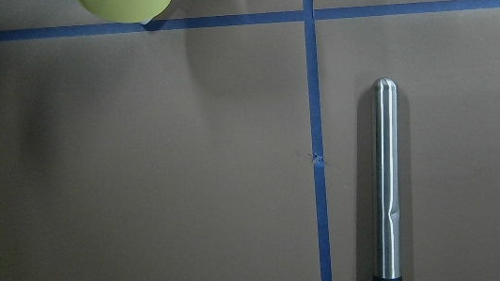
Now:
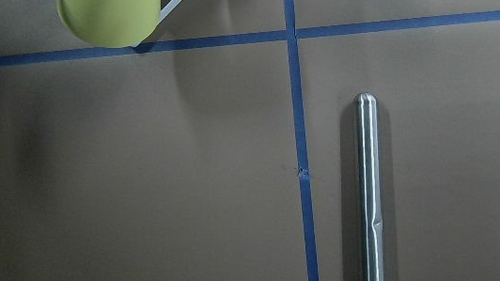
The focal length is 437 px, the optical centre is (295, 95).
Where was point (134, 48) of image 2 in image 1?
[144, 25]
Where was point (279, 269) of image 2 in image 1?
[291, 258]
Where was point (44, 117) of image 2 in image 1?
[49, 96]
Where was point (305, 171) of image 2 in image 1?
[320, 158]
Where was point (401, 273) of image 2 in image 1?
[417, 264]
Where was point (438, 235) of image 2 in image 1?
[456, 227]
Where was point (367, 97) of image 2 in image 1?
[387, 82]
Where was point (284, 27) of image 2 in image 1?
[301, 7]
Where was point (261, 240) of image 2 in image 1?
[273, 227]
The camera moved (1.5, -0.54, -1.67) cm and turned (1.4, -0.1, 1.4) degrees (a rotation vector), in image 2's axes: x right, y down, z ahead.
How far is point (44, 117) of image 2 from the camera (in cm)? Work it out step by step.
In image 1: (49, 96)
Lens distortion: small
Without the rotation = (49, 96) rotated by (-1.4, 0.1, -1.4) degrees = (50, 113)
Disparity in x = 50 - 44 = 6 px, too small to triangulate
Estimated depth ≈ 42.1 cm
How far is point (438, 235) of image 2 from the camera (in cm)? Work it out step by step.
In image 1: (456, 227)
Lens distortion: small
Without the rotation = (456, 227) rotated by (-1.4, 0.1, -1.4) degrees = (461, 235)
Disparity in x = 461 - 438 = 23 px
Pixels from centre = 461 - 295 = 166 px
Depth = (focal length * move right - pixels from centre * move ahead) / disparity = (437 * 1.5 - 166 * (-1.67)) / 23 = (655.5 - (-277.22)) / 23 = 932.72 / 23 = 40.6 cm
